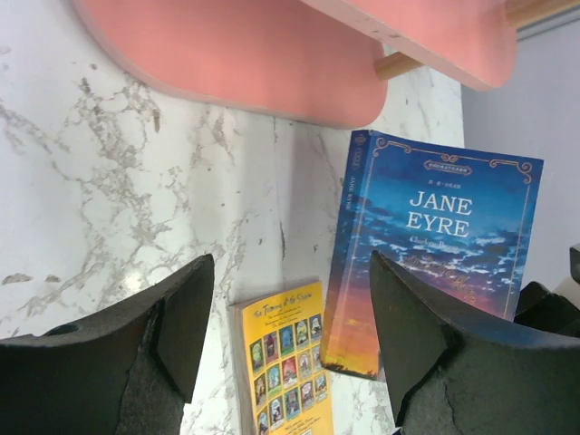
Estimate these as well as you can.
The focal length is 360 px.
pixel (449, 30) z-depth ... 0.27 metres.
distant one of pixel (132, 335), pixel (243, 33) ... Pixel (243, 33).
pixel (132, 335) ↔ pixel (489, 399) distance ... 0.07 metres.
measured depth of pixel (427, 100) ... 0.65 metres.
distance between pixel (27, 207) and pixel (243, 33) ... 0.25 metres.
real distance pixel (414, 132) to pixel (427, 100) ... 0.08 metres.
